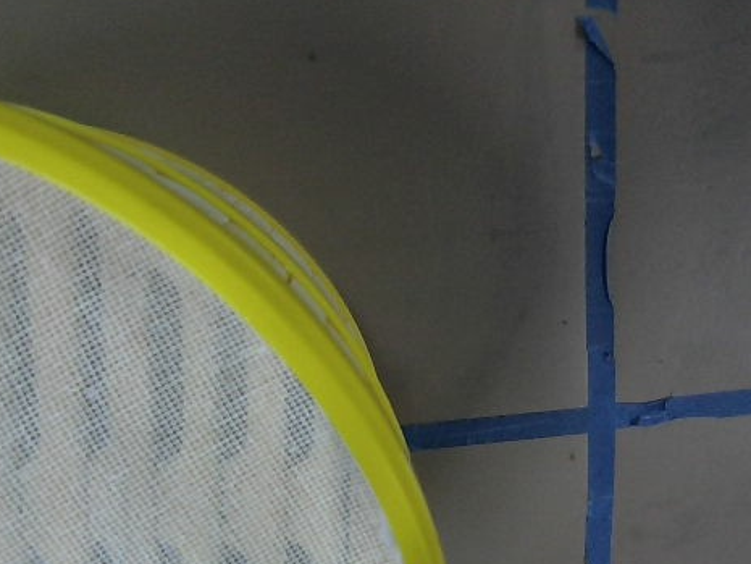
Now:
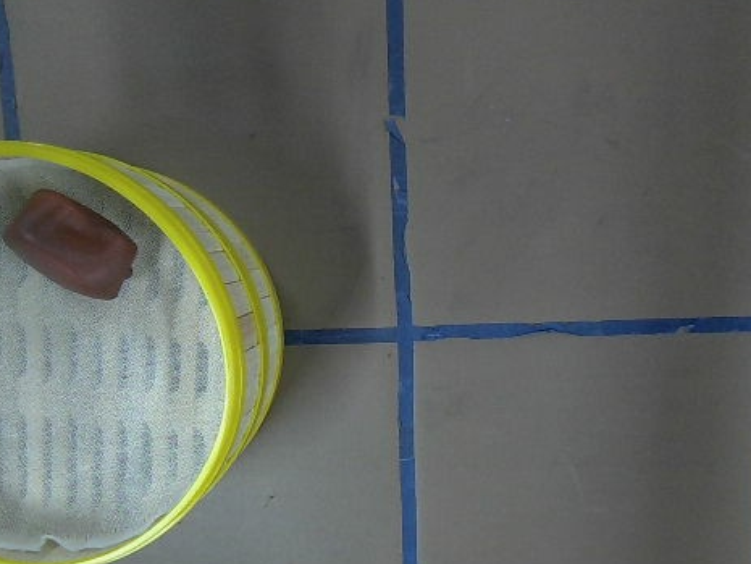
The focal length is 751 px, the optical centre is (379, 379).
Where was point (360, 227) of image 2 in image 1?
[527, 230]
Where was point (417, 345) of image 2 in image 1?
[622, 434]
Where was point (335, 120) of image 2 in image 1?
[480, 20]
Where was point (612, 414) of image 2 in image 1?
out of view
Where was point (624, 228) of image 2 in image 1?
out of view
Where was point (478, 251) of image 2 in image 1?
[738, 264]
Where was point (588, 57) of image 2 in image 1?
out of view
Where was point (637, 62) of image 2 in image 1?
out of view
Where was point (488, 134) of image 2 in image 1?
out of view
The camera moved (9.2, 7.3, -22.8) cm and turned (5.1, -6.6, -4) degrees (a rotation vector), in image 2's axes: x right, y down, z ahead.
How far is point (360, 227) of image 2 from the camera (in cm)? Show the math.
Same point in image 1: (527, 230)
Lens distortion: small
Corrected for the turn = (527, 230) rotated by (-5.1, 6.6, 4) degrees = (625, 309)
Disparity in x = 625 - 360 = 265 px
Pixels from centre = 625 - 379 = 246 px
Depth = (focal length × move right - pixels from centre × move ahead) / disparity = (751 × 9.2 - 246 × (-22.8)) / 265 = (6909.2 - (-5608.8)) / 265 = 12518 / 265 = 47.2 cm
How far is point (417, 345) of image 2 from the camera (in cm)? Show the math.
Same point in image 1: (622, 434)
Lens distortion: small
Corrected for the turn = (622, 434) rotated by (-5.1, 6.6, 4) degrees = (718, 527)
Disparity in x = 718 - 417 = 301 px
Pixels from centre = 718 - 379 = 339 px
Depth = (focal length × move right - pixels from centre × move ahead) / disparity = (751 × 9.2 - 339 × (-22.8)) / 301 = (6909.2 - (-7729.2)) / 301 = 14638.4 / 301 = 48.6 cm
